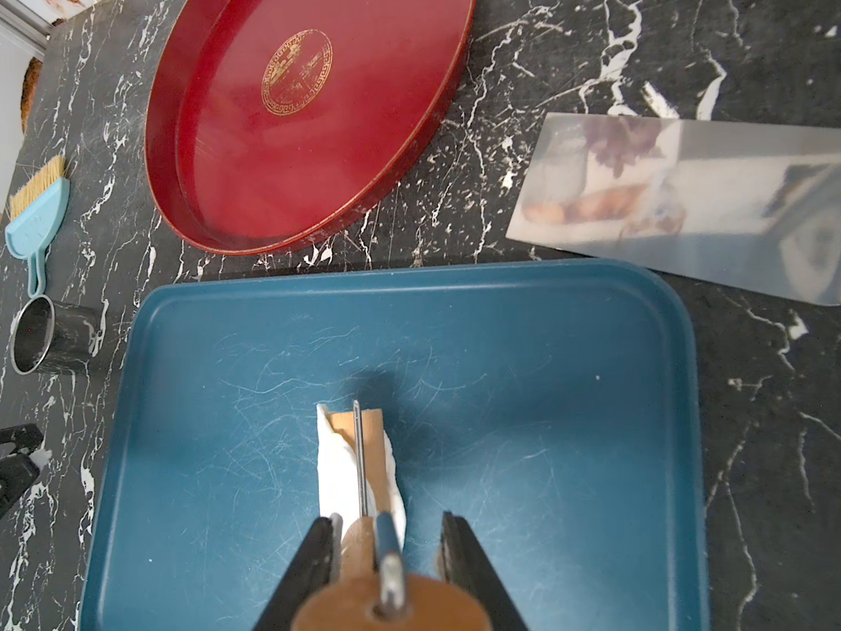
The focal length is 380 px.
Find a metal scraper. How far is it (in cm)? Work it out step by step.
Position in the image: (713, 214)
Edges: (723, 284), (734, 123)
Span in pixels = √((734 − 723)² + (284 − 123)²) = 161 px
Real span ≈ 6.9 cm
Distance from the camera = focal length × real span / span in pixels = 380 × 6.9 / 161 = 16.3 cm
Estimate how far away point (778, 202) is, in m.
0.157
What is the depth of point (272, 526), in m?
0.226
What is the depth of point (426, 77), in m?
0.236
